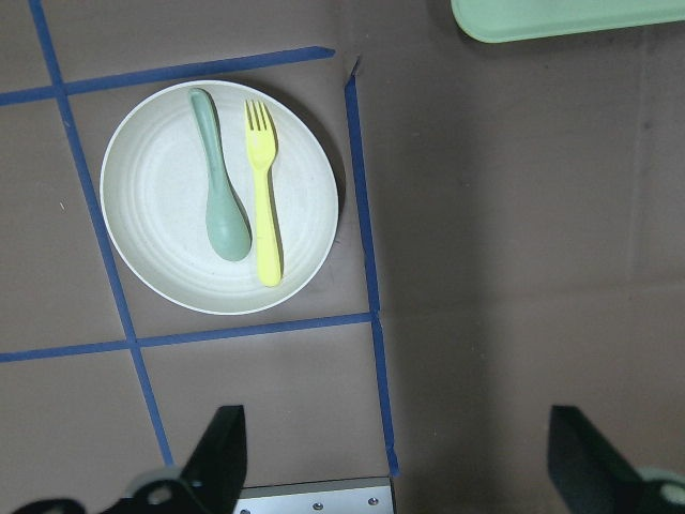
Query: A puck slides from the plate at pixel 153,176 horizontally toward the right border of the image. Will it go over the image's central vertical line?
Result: yes
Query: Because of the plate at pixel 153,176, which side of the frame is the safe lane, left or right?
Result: right
